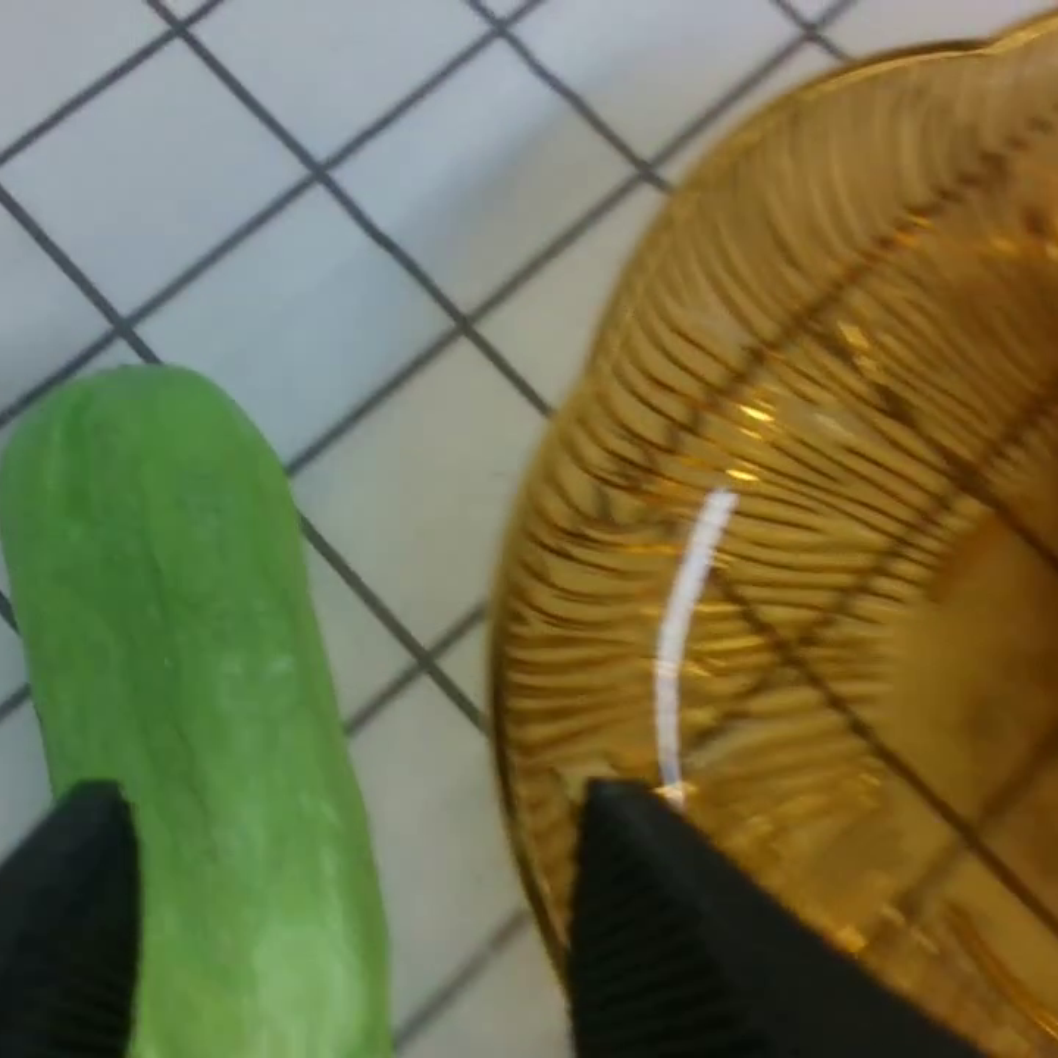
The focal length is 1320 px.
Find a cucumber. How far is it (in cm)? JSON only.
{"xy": [182, 685], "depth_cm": 17.5}
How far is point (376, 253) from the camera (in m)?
0.241
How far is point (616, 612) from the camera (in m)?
0.214
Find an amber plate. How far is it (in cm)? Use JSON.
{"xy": [867, 614], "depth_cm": 22.7}
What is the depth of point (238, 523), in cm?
18.0
